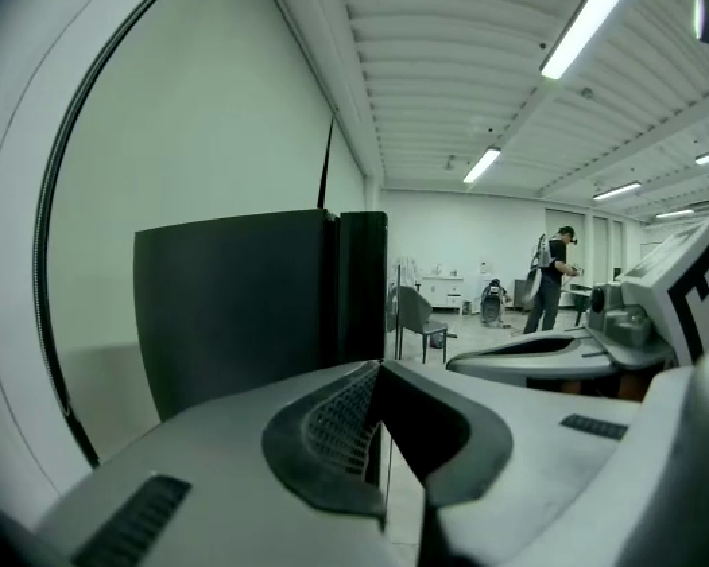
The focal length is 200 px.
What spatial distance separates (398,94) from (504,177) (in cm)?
301.5

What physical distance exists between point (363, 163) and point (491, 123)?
6.516 feet

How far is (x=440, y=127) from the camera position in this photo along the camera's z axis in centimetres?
215.1

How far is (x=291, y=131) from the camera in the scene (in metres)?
1.150

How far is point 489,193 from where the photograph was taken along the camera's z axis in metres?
3.603

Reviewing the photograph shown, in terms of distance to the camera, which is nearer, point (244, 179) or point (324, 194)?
point (244, 179)

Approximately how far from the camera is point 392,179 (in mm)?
4065

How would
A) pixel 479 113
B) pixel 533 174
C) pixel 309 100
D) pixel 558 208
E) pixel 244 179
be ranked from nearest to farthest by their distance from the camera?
pixel 244 179, pixel 309 100, pixel 479 113, pixel 533 174, pixel 558 208

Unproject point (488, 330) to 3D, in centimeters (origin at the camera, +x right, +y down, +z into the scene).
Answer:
(210.8, 80.1, 281.8)

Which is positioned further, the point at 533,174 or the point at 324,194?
the point at 533,174

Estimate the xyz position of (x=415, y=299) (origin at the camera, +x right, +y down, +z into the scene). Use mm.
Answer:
(524, 146, 1701)

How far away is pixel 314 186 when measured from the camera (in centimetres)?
166.5

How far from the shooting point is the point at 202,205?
2.278 ft

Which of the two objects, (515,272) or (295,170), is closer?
(295,170)

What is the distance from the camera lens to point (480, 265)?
388.9 cm

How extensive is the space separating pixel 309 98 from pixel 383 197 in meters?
3.194

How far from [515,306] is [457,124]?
12.598 ft

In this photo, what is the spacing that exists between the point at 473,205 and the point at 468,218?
351mm

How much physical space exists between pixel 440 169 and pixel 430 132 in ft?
3.985

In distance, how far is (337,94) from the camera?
1.459 metres

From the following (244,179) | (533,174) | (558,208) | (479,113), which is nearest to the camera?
(244,179)

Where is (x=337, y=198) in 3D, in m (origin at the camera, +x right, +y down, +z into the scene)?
(-0.205, -0.956, 2.183)

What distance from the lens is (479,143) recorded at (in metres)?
2.325
